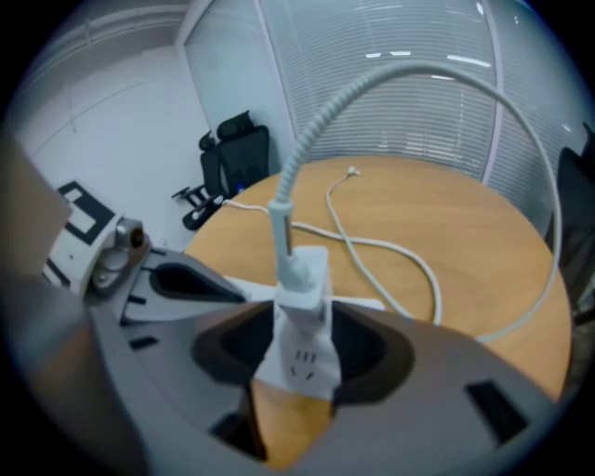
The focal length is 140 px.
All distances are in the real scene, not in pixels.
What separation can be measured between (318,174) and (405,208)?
33.8 centimetres

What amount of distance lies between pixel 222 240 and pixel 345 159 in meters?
0.641

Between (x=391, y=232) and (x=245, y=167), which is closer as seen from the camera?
(x=391, y=232)

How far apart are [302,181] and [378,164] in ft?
1.100

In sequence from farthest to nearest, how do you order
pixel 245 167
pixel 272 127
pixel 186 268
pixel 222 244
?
1. pixel 245 167
2. pixel 272 127
3. pixel 222 244
4. pixel 186 268

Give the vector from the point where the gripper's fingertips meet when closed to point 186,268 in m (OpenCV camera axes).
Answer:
(-0.108, -0.019, 0.008)

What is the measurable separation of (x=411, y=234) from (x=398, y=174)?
1.027 feet

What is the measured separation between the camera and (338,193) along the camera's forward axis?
34.3cm

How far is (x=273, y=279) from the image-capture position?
0.184 meters

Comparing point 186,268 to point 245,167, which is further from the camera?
point 245,167

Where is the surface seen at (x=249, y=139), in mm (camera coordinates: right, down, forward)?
(-376, -682, 866)

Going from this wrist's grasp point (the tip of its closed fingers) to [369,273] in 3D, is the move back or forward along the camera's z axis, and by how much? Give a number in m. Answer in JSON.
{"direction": "forward", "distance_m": 0.049}

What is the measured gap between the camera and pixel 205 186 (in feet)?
4.658

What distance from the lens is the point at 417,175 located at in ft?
1.221

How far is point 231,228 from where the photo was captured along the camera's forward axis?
0.313 metres

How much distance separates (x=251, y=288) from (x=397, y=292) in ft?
0.571

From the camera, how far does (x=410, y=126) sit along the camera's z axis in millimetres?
432

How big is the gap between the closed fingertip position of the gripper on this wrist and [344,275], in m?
0.087

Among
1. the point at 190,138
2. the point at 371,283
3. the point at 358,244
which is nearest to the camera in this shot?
the point at 371,283

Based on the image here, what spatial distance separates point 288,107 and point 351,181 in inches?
27.98

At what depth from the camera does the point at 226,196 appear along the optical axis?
4.372ft

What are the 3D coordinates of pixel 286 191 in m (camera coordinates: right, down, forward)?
(-0.007, -0.020, 0.062)

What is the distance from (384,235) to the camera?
0.206 m

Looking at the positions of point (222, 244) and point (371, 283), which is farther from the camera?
point (222, 244)

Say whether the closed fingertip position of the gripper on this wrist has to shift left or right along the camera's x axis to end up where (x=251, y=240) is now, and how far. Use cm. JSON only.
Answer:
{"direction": "left", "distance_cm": 9.0}

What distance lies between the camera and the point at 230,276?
20.0 cm

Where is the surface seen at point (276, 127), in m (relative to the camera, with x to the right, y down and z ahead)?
(-0.174, -0.736, 0.823)
